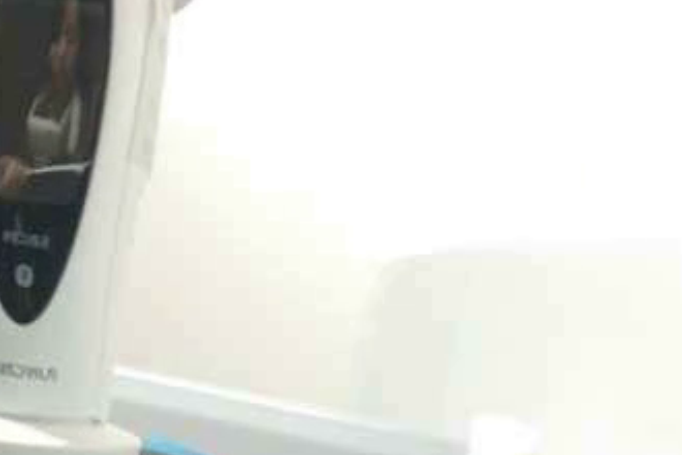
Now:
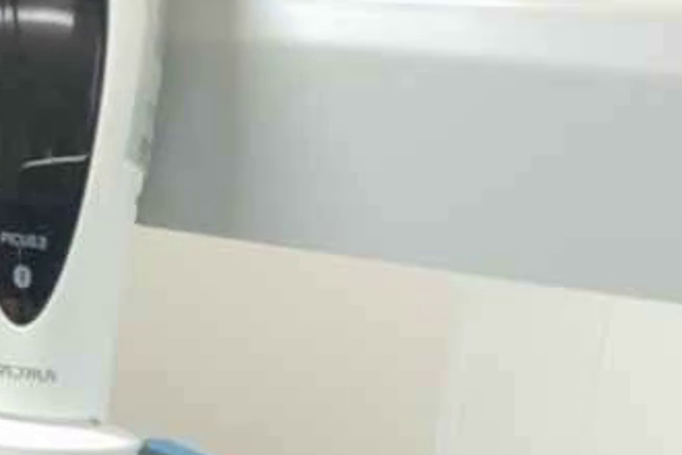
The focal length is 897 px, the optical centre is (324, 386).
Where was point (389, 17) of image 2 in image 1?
[256, 413]
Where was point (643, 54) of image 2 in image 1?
[372, 447]
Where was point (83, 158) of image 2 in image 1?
moved
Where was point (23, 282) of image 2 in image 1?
moved
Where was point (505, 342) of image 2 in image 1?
out of view
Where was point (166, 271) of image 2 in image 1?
out of view
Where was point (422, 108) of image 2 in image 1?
out of view
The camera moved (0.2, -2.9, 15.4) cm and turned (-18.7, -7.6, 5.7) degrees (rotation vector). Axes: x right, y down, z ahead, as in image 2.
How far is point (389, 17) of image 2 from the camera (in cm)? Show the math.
In image 1: (256, 413)
Lens distortion: small
Without the rotation = (256, 413) rotated by (18.7, 7.6, -5.7) degrees = (364, 113)
Parallax in y = 113 - 17 = 96 px
Pixels from centre = 113 - 386 = -273 px
Depth = (focal length * move down - pixels from centre * move ahead) / parallax = (897 * (-2.9) - (-273) * 15.4) / 96 = (-2601.3 - (-4204.2)) / 96 = 1602.9 / 96 = 16.7 cm
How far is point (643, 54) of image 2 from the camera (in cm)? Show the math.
In image 1: (372, 447)
Lens distortion: small
Without the rotation = (372, 447) rotated by (18.7, 7.6, -5.7) degrees = (488, 136)
Parallax in x = 488 - 643 = -155 px
Pixels from centre = 488 - 324 = 164 px
Depth = (focal length * move right - pixels from centre * move ahead) / parallax = (897 * 0.2 - 164 * 15.4) / (-155) = (179.4 - 2525.6) / (-155) = -2346.2 / (-155) = 15.1 cm
